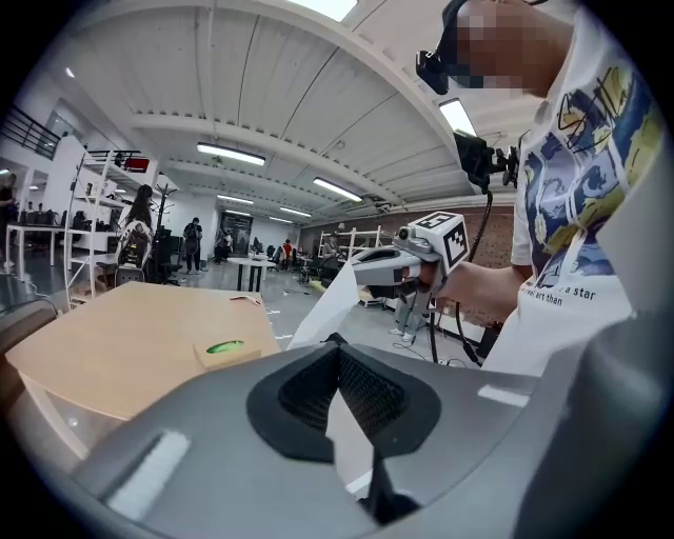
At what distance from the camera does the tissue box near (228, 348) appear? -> Maybe 0.35 m.
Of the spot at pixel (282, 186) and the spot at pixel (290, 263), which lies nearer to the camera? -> The spot at pixel (282, 186), it seems.
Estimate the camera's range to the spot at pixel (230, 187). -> Its depth is about 4.16 m.
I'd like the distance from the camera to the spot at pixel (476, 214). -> It's 2.32 m away.
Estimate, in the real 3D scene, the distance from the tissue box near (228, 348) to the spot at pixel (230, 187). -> About 5.61 m, straight-line.
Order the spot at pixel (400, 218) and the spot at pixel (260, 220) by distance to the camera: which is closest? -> The spot at pixel (400, 218) is the nearer one.
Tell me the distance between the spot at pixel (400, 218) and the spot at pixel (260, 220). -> Best guess: 4.28 m.
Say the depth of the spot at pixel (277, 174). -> 3.32 m, roughly.
